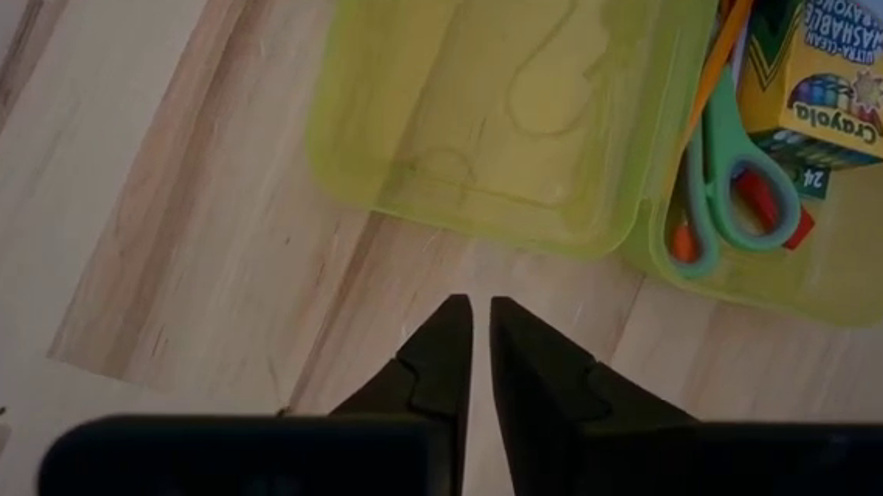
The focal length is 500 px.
Distance of the yellow-green crayon box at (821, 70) from the gripper fingertips? Measure in centimeters. A rough figure will do.
Answer: The yellow-green crayon box lies roughly 23 centimeters from the fingertips.
Left or right of the claw is the scissors?
Answer: To reach the scissors, the hand has to go right.
Tell me how far into the scene the scissors sits, measured from the camera. Measure in centimeters. A rough figure will do.
Answer: Looking through the camera, the scissors are about 23 centimeters away.
Which direction, up or down in its own view, must the hand go to point right at the scissors?
Answer: From the wrist cam's viewpoint, getting the tool on the scissors means going up.
